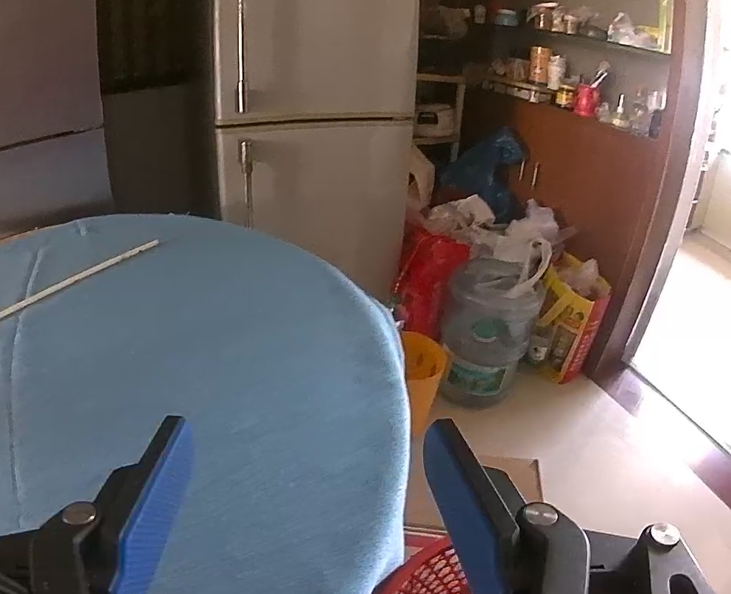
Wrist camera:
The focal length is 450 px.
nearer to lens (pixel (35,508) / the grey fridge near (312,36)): pixel (35,508)
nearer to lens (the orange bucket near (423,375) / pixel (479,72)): the orange bucket near (423,375)
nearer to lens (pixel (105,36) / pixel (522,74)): pixel (105,36)
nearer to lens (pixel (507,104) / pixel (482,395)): pixel (482,395)
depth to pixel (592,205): 4.2 feet
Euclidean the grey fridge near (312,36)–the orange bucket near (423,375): 2.8 feet
